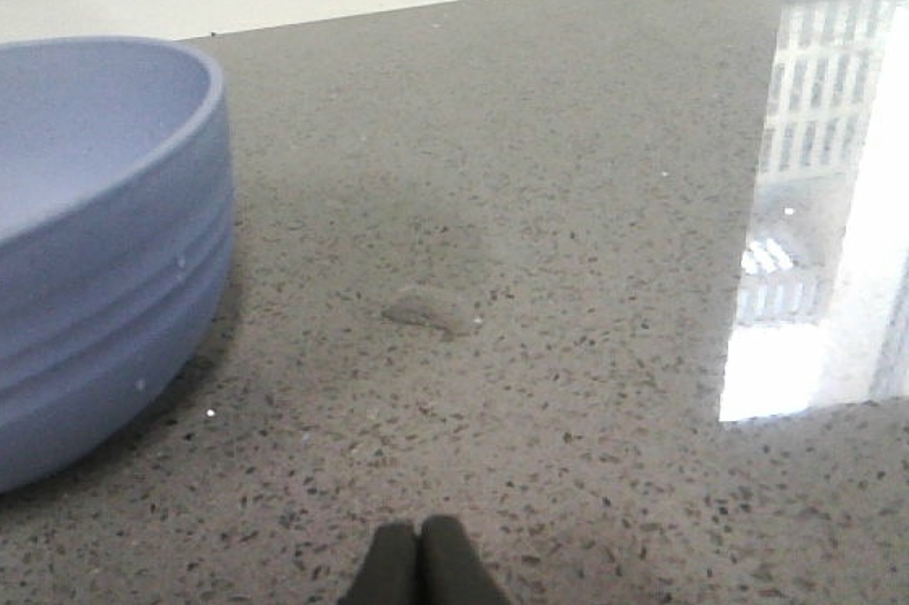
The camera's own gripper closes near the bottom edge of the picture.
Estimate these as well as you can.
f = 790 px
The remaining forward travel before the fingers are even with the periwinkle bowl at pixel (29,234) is 0.04 meters.
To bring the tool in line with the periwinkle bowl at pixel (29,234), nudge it left.
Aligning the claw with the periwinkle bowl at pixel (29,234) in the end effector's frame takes 0.07 meters to the left and 0.04 meters up.
